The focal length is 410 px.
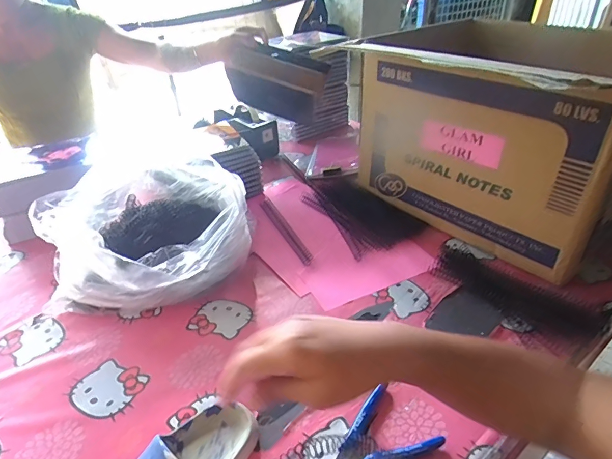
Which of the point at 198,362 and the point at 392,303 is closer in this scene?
the point at 198,362

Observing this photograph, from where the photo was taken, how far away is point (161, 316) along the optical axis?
59.9 cm

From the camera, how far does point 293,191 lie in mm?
886

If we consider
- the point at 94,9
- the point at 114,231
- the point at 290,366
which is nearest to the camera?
the point at 290,366

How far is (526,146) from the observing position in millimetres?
562

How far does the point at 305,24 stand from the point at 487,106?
1.919 meters

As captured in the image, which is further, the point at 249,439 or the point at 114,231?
the point at 114,231

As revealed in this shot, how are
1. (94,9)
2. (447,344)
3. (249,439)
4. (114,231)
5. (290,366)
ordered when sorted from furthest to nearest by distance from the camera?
(94,9)
(114,231)
(249,439)
(447,344)
(290,366)

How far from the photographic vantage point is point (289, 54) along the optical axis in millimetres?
962

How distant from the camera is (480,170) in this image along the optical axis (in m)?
0.623

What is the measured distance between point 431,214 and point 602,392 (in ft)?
1.443

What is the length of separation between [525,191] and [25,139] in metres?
1.310

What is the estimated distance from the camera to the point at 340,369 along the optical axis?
0.280 metres

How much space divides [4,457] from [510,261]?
2.311 feet

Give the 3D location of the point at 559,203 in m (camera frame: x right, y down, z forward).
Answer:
(0.349, -0.035, 0.564)

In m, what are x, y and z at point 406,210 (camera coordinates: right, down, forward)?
(0.189, -0.035, 0.775)

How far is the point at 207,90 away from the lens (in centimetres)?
113.8

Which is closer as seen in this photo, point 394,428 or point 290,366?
point 290,366

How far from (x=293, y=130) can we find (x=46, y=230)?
72.6cm

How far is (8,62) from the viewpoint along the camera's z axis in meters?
1.089

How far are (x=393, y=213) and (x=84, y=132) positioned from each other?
3.331 ft

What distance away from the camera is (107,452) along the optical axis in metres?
0.438

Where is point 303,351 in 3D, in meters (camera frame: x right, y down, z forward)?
(-0.002, 0.083, 0.276)
